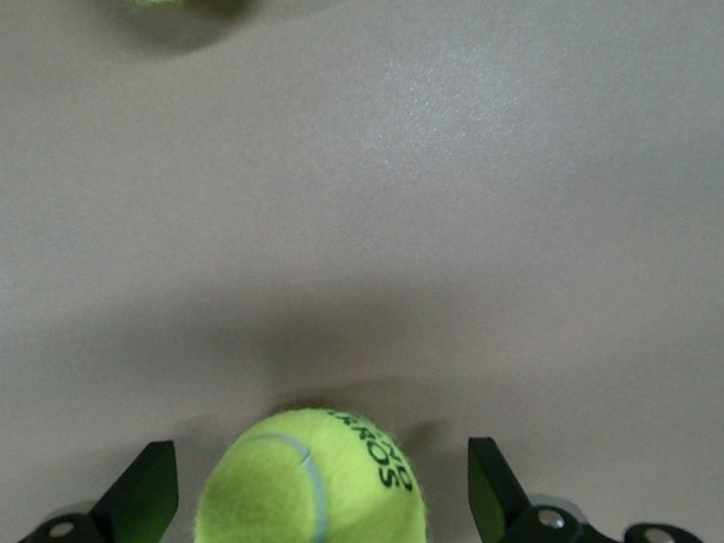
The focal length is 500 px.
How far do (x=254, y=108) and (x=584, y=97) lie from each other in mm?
110

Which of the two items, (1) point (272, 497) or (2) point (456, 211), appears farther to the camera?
(2) point (456, 211)

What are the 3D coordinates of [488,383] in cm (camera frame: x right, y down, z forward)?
(4.4, 3.9, 17.4)

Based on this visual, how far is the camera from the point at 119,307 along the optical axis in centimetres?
17.3

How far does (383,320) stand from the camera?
0.566ft

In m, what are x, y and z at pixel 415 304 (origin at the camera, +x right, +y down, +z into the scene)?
(0.019, 0.011, 0.172)

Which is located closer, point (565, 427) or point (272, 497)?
point (272, 497)

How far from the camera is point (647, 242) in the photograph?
0.168 metres

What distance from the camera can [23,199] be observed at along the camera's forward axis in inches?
6.66

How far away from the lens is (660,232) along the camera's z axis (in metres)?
0.168

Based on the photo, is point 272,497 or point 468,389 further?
point 468,389

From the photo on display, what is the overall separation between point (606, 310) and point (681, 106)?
0.072 meters

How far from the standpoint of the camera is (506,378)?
0.174 meters

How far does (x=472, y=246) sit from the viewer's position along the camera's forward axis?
169mm

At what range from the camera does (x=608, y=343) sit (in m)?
0.172

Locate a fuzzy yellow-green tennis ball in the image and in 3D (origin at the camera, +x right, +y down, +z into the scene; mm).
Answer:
(312,494), at (-13, 60, 132)

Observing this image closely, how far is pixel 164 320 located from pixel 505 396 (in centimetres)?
12.3

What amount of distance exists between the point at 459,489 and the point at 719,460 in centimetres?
9.3
